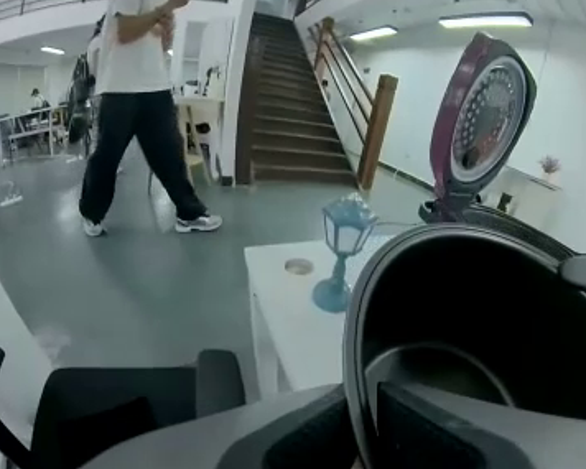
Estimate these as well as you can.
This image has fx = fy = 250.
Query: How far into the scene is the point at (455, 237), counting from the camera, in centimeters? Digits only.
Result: 13.4
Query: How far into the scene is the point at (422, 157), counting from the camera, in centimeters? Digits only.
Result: 334.0
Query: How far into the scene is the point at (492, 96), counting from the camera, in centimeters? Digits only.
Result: 29.8
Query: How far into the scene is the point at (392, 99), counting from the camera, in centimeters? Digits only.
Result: 236.5
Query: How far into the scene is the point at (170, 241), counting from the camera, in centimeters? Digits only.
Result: 157.7
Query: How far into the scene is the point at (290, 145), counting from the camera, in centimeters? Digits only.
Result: 286.9
